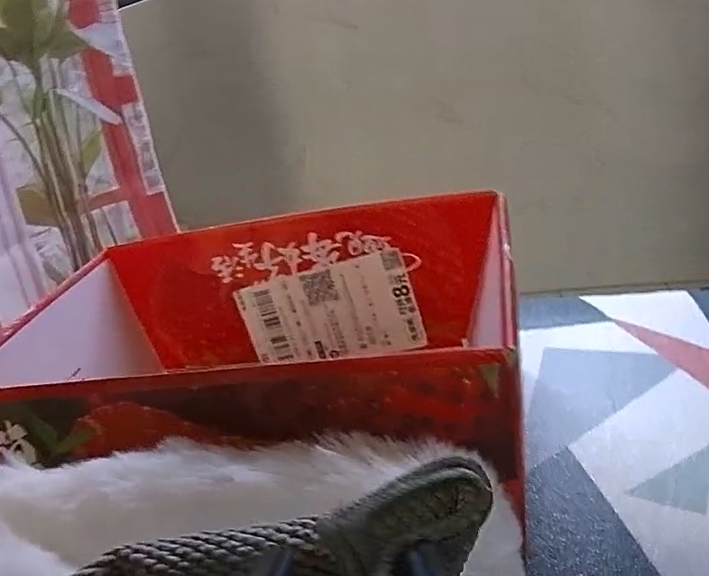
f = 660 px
**Measure the straight-line distance from the point at column 218, row 281 to the point at column 676, row 415. (in cm)**
34 centimeters

**Measure the straight-line distance from the point at column 694, row 163 to the point at column 68, row 431. (in cm)**
170 centimeters

**Measure the straight-line distance from the point at column 247, row 51 to the point at column 220, row 76. (in cm)**
10 centimeters

**In this image, which is closer: the point at column 220, row 76 or the point at column 218, row 281?**
the point at column 218, row 281

**From this vantage point, how far off is the point at column 68, row 431? (in cm)**
30 centimeters

**I want to know how far the point at column 188, row 198 is from the camera. (in cm)**
189 centimeters

**How far from the camera would you say the point at column 247, row 51 is? (in cm)**
170 centimeters

**Camera distance of the point at column 694, row 163? (in cm)**
159 centimeters

